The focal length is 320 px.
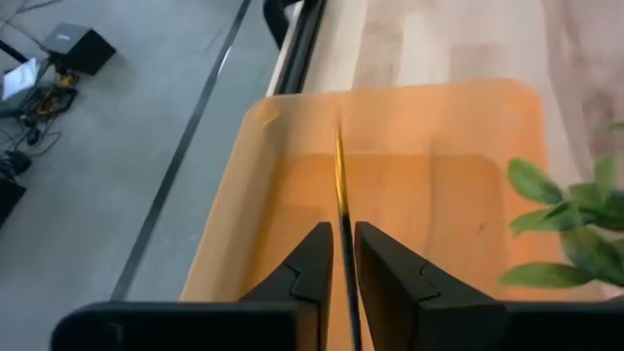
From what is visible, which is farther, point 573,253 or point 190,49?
point 190,49

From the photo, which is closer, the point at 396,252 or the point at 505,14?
the point at 396,252

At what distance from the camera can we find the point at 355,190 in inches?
9.92

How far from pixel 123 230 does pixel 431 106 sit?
1732 mm

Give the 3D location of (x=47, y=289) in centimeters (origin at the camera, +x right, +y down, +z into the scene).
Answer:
(-132.9, 55.0, 155.3)

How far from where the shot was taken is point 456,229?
21.0cm

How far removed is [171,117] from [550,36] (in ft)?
6.284

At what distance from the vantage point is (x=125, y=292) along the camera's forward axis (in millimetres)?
1384

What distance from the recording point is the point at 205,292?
204mm

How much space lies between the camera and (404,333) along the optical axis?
64 mm

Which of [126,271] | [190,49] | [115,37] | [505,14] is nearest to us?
[505,14]

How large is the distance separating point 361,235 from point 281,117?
17.3 centimetres

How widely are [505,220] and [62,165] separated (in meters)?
2.506

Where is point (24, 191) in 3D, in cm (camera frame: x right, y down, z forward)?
(-186.6, 8.5, 201.2)

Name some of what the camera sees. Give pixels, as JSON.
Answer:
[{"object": "thin brush", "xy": [340, 175]}]

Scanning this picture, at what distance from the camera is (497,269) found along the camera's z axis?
191mm

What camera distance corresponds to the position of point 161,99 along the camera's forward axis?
6.447ft

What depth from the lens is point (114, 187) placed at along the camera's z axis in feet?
5.698
